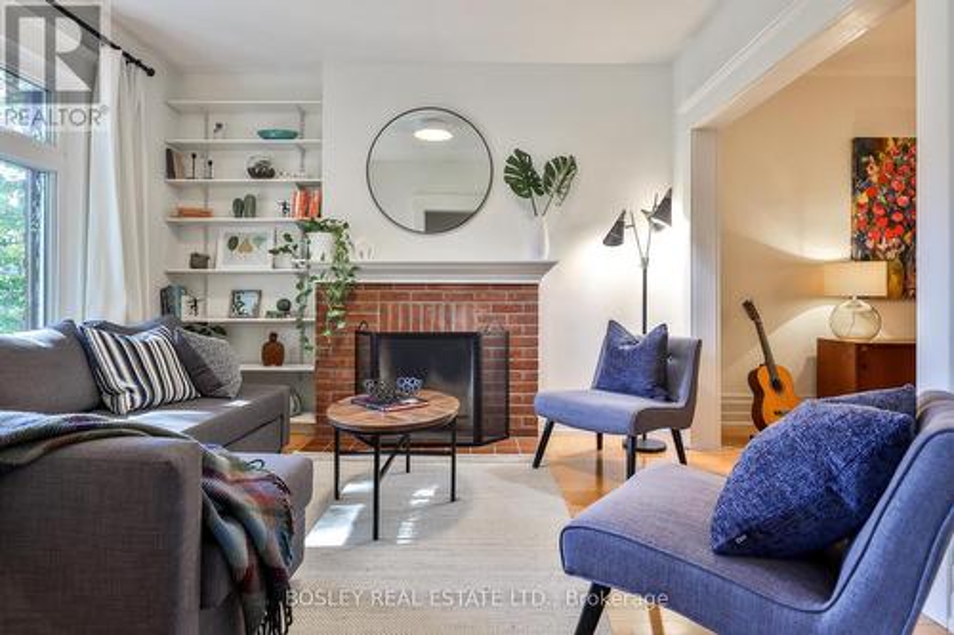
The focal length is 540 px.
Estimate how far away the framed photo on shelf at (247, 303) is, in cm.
402.0
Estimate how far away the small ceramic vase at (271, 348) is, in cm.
388.7
